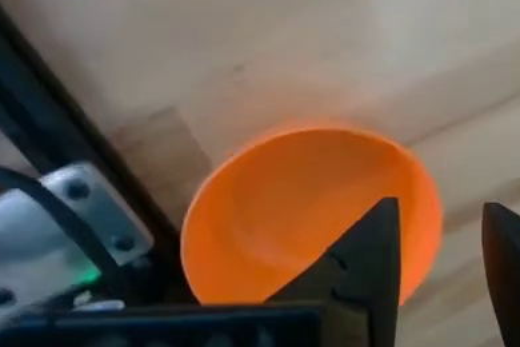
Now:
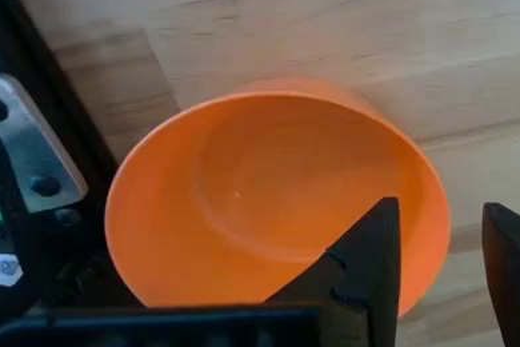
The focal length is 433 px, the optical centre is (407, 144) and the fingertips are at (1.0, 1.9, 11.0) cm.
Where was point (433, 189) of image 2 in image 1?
[425, 182]
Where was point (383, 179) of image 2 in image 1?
[382, 181]
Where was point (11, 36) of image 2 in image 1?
[77, 129]
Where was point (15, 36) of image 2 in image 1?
[79, 129]
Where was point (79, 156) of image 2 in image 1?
[142, 214]
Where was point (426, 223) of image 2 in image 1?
[422, 213]
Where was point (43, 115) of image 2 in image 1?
[114, 187]
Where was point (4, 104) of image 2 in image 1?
[87, 184]
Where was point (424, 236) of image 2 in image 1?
[422, 226]
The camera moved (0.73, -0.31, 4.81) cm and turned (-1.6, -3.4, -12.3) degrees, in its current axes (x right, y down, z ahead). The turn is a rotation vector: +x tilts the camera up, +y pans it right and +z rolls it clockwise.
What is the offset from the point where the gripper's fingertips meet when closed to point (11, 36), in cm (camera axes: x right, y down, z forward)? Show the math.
In image 1: (77, 129)
Lens distortion: small
With the camera's turn undone = (77, 129) rotated by (1.6, 3.4, 12.3) degrees = (126, 53)
Disparity in x = 126 - 11 = 115 px
Pixels from centre = 126 - 407 = -281 px
Depth = (focal length · move right - pixels from centre · move ahead) / disparity = (433 · 0.73 - (-281) · 4.81) / 115 = (316.09 - (-1351.61)) / 115 = 1667.7 / 115 = 14.5 cm
Right of the camera ≈ -13.5 cm
Down from the camera ≈ -3.6 cm
Offset = (right, down, depth) - fingertips = (-13.5, -3.6, 14.5) - (1.0, 1.9, 11.0) = (-14.5, -5.5, 3.5) cm
Would the fingertips close on that exact spot? no
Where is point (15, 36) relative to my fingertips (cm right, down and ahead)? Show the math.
In image 1: (79, 129)
Lens distortion: small
With the camera's turn undone = (79, 129) rotated by (1.6, 3.4, 12.3) degrees = (128, 54)
Disparity in x = 128 - 15 = 113 px
Pixels from centre = 128 - 407 = -279 px
Depth = (focal length · move right - pixels from centre · move ahead) / disparity = (433 · 0.73 - (-279) · 4.81) / 113 = (316.09 - (-1341.99)) / 113 = 1658.08 / 113 = 14.7 cm
Right of the camera ≈ -13.5 cm
Down from the camera ≈ -3.7 cm
Offset = (right, down, depth) - fingertips = (-13.5, -3.7, 14.7) - (1.0, 1.9, 11.0) = (-14.5, -5.6, 3.7) cm
Would the fingertips close on that exact spot? no
